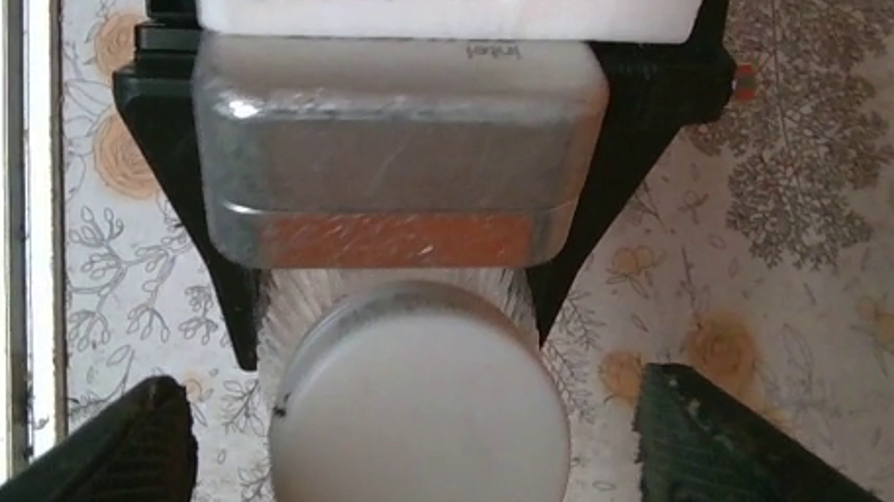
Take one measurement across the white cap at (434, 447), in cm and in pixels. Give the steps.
Real span: about 3.7 cm
Endpoints: (269, 447), (569, 447)
Span in the image = 569 - 269 = 300 px
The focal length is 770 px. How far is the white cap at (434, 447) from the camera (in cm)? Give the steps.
Distance from the camera = focal length * real span / span in the image = 770 * 3.7 / 300 = 9.5 cm
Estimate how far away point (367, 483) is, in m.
0.093
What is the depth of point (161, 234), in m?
0.298
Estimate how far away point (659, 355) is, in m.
0.298
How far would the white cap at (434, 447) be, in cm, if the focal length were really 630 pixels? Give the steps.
Distance from the camera = focal length * real span / span in the image = 630 * 3.7 / 300 = 7.8 cm
